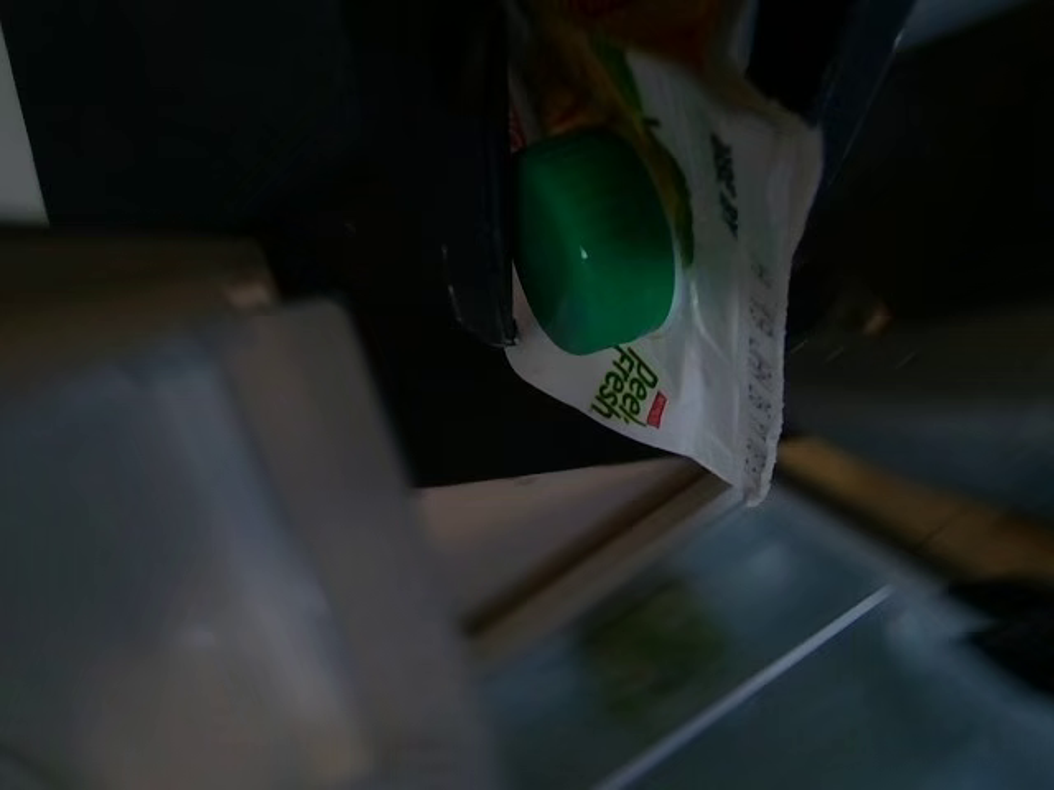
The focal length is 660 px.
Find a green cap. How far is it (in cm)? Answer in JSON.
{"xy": [598, 262], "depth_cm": 7.4}
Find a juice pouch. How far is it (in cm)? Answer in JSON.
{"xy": [694, 415], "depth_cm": 9.3}
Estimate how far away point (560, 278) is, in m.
0.078
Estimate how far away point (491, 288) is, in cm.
8.2
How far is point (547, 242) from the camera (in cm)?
7.7
